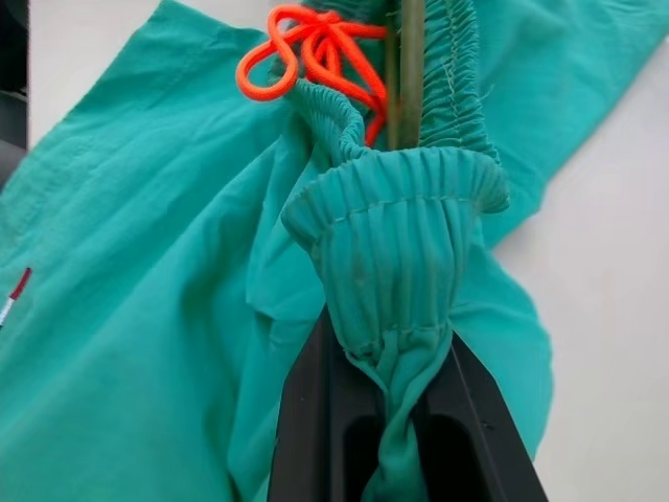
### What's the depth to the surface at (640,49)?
Around 23.2 centimetres

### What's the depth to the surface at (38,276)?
Around 13.6 centimetres

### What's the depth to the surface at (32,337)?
Around 12.4 centimetres

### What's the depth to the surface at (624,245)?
Around 21.1 centimetres

